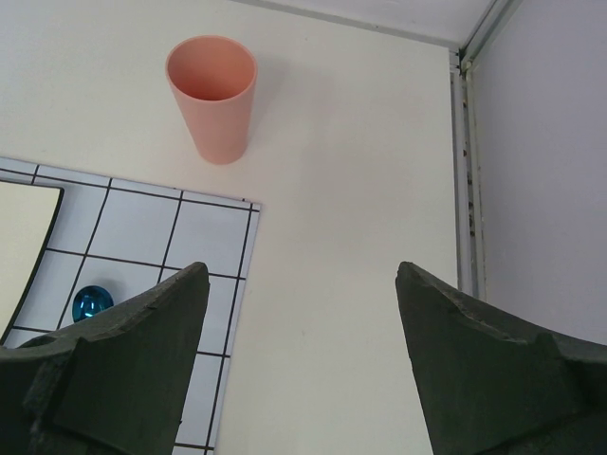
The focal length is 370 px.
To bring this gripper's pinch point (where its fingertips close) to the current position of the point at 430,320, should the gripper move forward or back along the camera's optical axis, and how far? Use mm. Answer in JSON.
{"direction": "back", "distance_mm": 40}

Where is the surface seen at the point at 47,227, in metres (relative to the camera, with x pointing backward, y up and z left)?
(-0.389, 0.000, 0.274)

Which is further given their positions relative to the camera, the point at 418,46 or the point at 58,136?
the point at 418,46

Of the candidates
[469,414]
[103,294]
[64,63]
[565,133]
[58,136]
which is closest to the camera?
[469,414]

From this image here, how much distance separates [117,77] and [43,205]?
0.203 metres

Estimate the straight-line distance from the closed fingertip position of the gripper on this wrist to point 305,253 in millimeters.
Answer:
284

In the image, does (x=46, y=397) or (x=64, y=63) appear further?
(x=64, y=63)

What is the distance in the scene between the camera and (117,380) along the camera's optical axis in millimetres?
76

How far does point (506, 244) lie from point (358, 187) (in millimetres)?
211

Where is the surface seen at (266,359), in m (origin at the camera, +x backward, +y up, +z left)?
(-0.381, -0.137, 0.042)

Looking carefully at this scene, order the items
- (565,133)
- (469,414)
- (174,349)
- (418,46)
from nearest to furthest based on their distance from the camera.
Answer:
(469,414) < (174,349) < (565,133) < (418,46)

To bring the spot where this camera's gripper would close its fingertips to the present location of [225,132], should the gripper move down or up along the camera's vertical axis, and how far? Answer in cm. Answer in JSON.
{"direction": "up", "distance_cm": 11.8}

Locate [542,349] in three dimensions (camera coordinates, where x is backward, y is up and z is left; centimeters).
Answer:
(-6.4, -2.1, -4.1)

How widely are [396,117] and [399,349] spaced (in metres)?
0.322

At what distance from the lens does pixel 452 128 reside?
0.557 metres

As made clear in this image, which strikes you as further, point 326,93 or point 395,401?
point 326,93

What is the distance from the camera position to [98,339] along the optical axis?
74 millimetres

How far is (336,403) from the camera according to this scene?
0.375 meters

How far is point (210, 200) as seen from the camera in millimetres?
441

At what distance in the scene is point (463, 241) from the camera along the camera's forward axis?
0.487 metres

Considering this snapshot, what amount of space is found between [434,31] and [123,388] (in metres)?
0.722

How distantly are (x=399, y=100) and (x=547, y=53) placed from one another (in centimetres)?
19.0

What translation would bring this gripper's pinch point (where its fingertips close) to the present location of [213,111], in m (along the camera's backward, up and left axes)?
(-0.201, 0.127, 0.086)

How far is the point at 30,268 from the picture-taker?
0.374m

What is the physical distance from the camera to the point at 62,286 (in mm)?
380

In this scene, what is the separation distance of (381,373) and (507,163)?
33.6cm

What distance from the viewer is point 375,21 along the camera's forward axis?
2.068 ft
